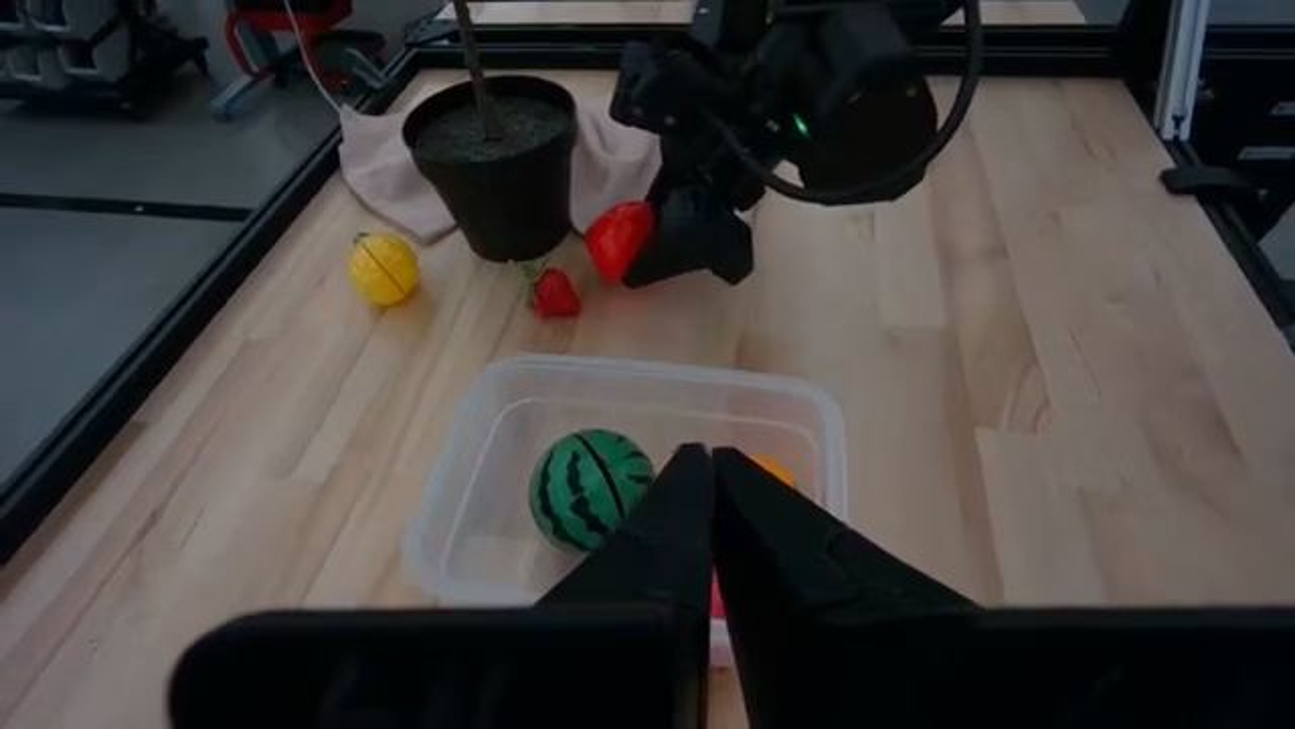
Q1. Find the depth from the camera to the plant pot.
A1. 0.442 metres from the camera.

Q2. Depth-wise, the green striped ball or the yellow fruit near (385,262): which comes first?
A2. the green striped ball

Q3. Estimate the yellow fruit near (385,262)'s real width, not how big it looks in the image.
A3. Roughly 0.046 metres.

